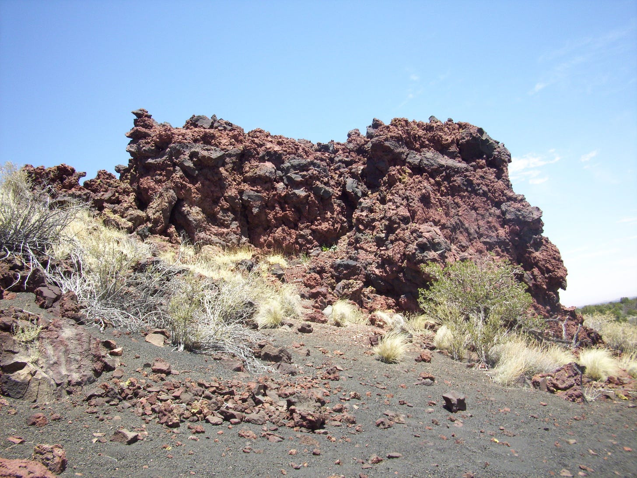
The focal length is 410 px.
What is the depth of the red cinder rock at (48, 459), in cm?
289.3
